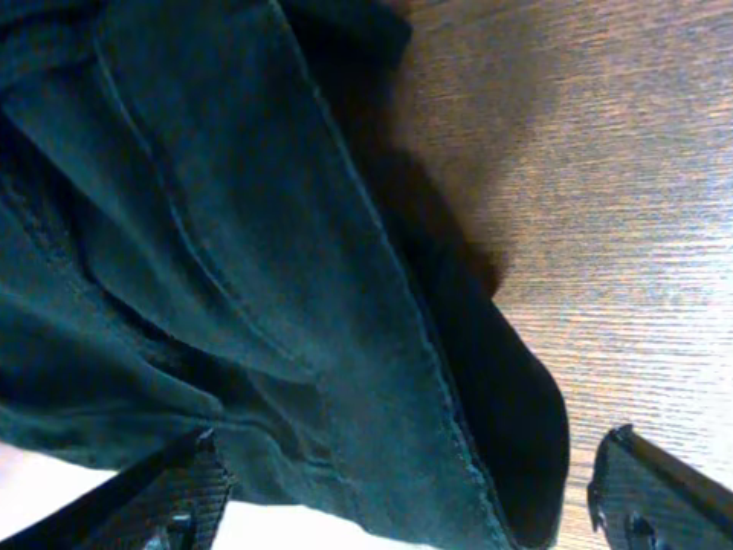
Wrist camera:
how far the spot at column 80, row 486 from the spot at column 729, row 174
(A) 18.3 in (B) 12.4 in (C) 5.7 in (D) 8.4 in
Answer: A
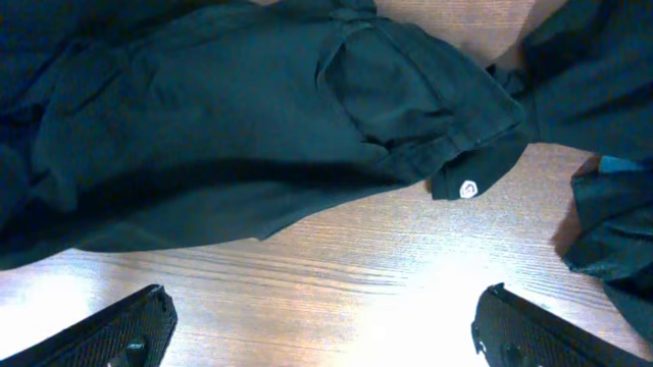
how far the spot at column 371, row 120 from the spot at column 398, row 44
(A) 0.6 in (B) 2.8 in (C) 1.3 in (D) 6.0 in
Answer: B
